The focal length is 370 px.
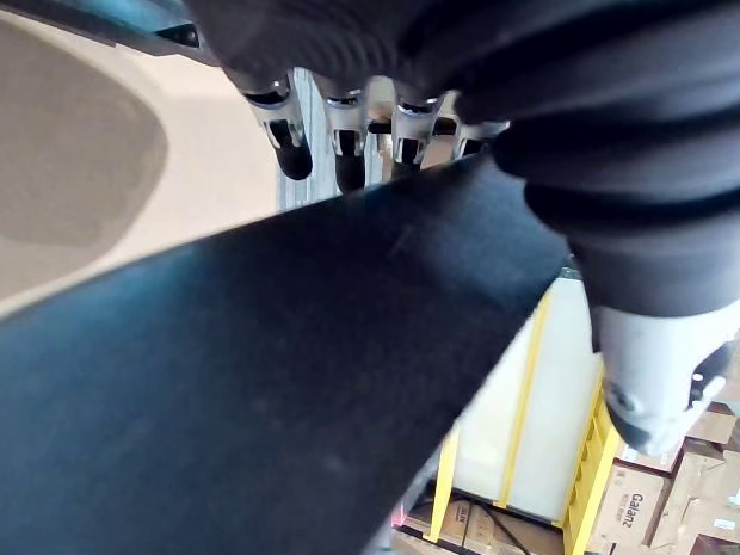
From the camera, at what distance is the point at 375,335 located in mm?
80

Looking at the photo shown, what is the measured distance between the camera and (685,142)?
4.5cm

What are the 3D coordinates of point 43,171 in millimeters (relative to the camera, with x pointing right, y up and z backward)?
(-188, 61, -223)

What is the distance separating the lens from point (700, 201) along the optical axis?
50 millimetres

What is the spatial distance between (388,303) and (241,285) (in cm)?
3.3

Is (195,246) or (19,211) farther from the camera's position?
(19,211)

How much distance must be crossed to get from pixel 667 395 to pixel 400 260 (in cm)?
6.7

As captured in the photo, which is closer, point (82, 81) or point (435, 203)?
point (435, 203)

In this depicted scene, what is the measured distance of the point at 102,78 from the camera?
248mm

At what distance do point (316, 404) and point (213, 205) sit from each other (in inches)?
12.76

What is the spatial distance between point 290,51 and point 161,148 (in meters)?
0.262

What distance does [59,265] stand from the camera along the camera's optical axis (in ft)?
0.776

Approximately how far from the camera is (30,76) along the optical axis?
0.212 metres

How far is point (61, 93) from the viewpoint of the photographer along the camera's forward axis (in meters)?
0.227

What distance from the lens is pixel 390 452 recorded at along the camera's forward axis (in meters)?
0.064

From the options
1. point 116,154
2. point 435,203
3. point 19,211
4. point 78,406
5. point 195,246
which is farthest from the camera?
point 116,154

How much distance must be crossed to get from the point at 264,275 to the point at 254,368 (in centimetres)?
3.1

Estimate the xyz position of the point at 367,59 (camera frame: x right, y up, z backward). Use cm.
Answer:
(0.0, 3.9, -6.9)

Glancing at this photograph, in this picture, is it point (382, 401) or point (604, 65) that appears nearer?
point (604, 65)

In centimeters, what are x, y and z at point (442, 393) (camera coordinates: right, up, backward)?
(1.5, -2.3, -7.3)

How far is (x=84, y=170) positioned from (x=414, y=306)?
257mm

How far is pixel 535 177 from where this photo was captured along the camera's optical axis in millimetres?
62

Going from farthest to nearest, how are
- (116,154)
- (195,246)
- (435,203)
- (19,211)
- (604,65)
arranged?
(116,154)
(19,211)
(435,203)
(195,246)
(604,65)
